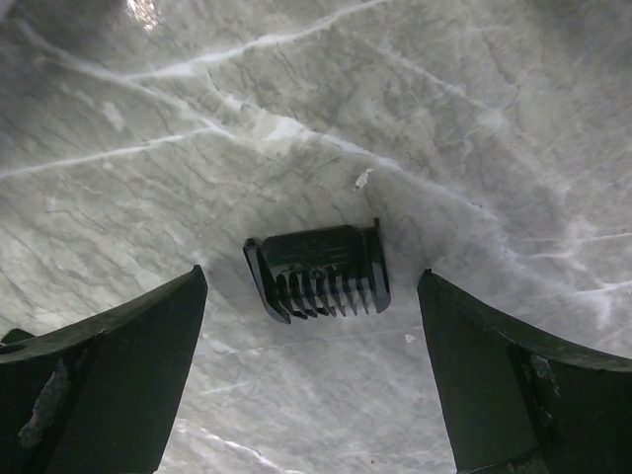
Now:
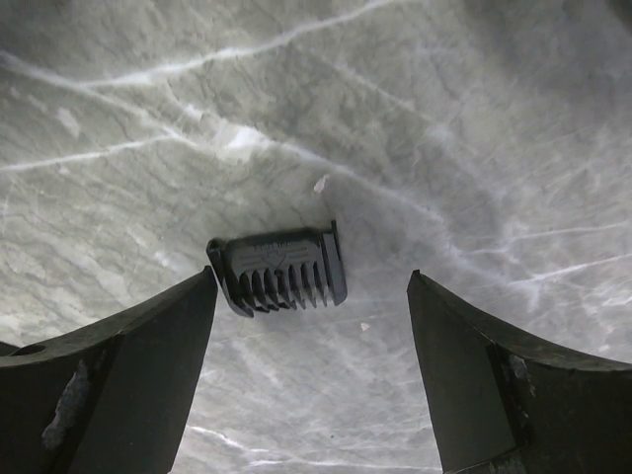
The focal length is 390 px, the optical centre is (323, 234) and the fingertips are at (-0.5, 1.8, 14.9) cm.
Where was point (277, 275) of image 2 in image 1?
[315, 277]
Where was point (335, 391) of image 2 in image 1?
[376, 410]
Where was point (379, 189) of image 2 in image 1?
[426, 184]
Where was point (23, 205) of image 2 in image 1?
[69, 201]
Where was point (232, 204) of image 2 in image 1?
[270, 201]
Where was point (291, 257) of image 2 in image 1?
[331, 257]
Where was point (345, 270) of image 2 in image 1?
[388, 273]
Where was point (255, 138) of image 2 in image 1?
[294, 129]
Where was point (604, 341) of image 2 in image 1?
out of view
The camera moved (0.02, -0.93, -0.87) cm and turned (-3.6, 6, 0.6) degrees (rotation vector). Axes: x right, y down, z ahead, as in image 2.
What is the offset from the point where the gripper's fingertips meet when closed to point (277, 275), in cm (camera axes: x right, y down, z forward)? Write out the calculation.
In image 1: (315, 277)
Lens distortion: small
With the camera's turn undone = (315, 277) rotated by (3.6, -6, -0.6) degrees = (274, 253)
Disparity in y = 253 - 275 = -22 px
Pixels from centre = 253 - 234 = 19 px
Depth = (focal length * move down - pixels from centre * move ahead) / disparity = (390 * (-0.93) - 19 * (-0.87)) / (-22) = (-362.7 - (-16.53)) / (-22) = -346.17 / (-22) = 15.7 cm
Right of the camera = (x - centre x) * depth / focal length = (277 - 323) * 15.7 / 390 = -1.9 cm
Down from the camera = (y - centre y) * depth / focal length = (275 - 234) * 15.7 / 390 = 1.7 cm
Offset = (right, down, depth) - fingertips = (-1.9, 1.7, 15.7) - (-0.5, 1.8, 14.9) = (-1.4, -0.1, 0.8) cm
Between the fingers? maybe
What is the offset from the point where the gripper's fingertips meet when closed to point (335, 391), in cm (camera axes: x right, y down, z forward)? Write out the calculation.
In image 1: (376, 410)
Lens distortion: small
With the camera's turn undone = (376, 410) rotated by (3.6, -6, -0.6) degrees = (336, 380)
Disparity in y = 380 - 391 = -11 px
Pixels from centre = 380 - 234 = 146 px
Depth = (focal length * move down - pixels from centre * move ahead) / disparity = (390 * (-0.93) - 146 * (-0.87)) / (-11) = (-362.7 - (-127.02)) / (-11) = -235.68 / (-11) = 21.4 cm
Right of the camera = (x - centre x) * depth / focal length = (335 - 323) * 21.4 / 390 = 0.7 cm
Down from the camera = (y - centre y) * depth / focal length = (391 - 234) * 21.4 / 390 = 8.6 cm
Offset = (right, down, depth) - fingertips = (0.7, 8.6, 21.4) - (-0.5, 1.8, 14.9) = (1.2, 6.8, 6.5) cm
Between the fingers? no
